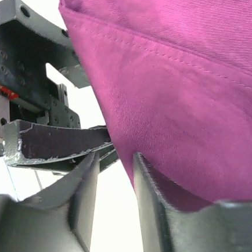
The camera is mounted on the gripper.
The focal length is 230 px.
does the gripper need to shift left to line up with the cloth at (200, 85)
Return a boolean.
false
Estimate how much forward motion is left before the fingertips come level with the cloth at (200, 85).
1.3 centimeters
